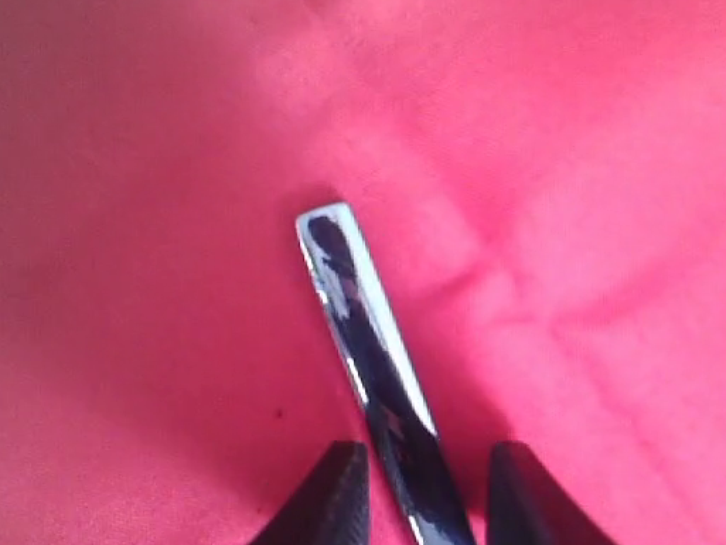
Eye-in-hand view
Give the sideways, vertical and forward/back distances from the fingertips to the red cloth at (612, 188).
right: 3 cm; up: 5 cm; forward: 1 cm
